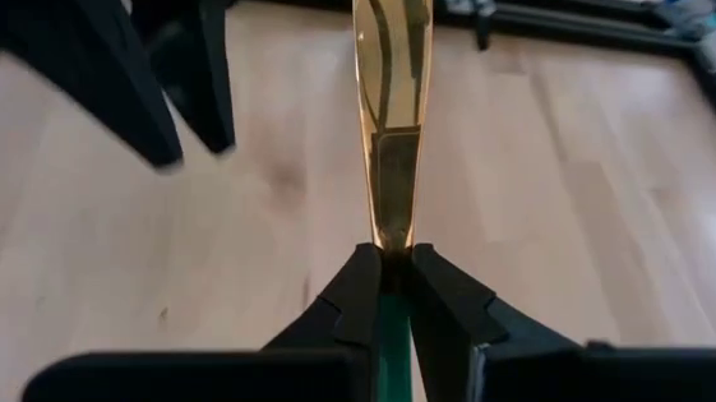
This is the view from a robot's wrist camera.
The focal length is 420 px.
> Of the point at 483,69 and the point at 518,222, which has the smaller depth?
The point at 518,222
> How distant is the point at 692,263 from the point at 483,69? Round it.
10 inches
> Is the point at 74,5 less than 8 inches out from the lens? Reply YES or NO.
YES
> What's the difference between how far the point at 692,263 is and how far the point at 120,70 is from the camera? Round it.
10 inches
> What's the depth of the point at 656,83 in this frame? Round it.
20 inches
> So how far away from us is the point at 14,396 in this picture? Round it.
9 inches
> What is the direct line distance between the point at 656,83 and the point at 120,70? Round it.
23 inches
